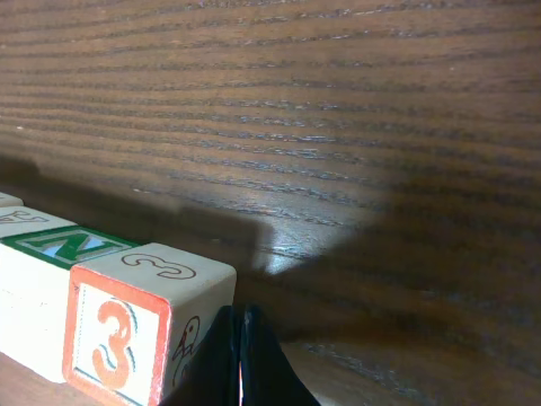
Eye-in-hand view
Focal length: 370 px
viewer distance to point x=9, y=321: 8.6 centimetres.
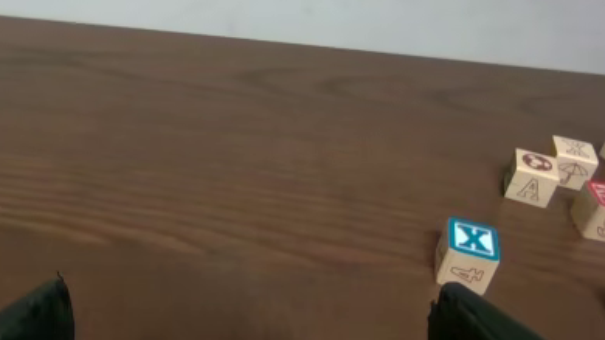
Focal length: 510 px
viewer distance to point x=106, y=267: 30.1 centimetres.
